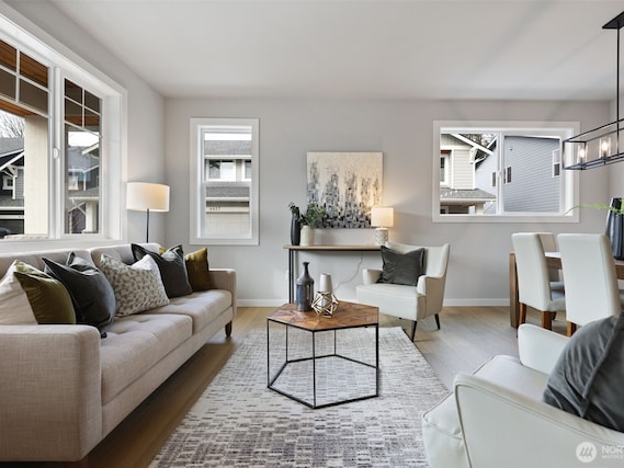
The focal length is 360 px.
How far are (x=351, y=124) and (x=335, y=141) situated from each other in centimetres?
30

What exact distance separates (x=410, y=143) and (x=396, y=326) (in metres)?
2.25

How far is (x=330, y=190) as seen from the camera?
14.5 feet

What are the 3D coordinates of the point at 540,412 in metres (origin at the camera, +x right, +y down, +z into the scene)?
(0.56, 0.44, 0.87)

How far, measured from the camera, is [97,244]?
324 centimetres

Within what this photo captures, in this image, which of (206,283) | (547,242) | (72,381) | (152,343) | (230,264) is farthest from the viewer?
(230,264)

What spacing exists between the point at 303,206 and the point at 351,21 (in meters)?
2.18

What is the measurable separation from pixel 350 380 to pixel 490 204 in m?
3.36

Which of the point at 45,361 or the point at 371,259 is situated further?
the point at 371,259

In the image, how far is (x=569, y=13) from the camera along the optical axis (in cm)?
259

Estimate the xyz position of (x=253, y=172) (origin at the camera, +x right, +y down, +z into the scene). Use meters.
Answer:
(-0.70, -0.75, 4.44)

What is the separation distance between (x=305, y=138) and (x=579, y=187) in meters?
3.46

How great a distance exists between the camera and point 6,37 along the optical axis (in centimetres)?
236

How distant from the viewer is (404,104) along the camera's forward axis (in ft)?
14.5

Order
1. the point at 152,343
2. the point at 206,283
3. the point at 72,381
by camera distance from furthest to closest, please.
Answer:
the point at 206,283, the point at 152,343, the point at 72,381

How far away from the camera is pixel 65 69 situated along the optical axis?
2899 mm

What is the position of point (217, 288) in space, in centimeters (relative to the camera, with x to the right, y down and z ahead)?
(-83, 49, 325)

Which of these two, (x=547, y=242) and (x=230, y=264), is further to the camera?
(x=230, y=264)

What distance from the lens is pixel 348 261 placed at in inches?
176

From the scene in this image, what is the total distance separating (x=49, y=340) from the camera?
1340mm

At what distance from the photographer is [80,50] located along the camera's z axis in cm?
295

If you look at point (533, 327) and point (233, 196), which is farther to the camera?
point (233, 196)

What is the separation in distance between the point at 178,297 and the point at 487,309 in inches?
136
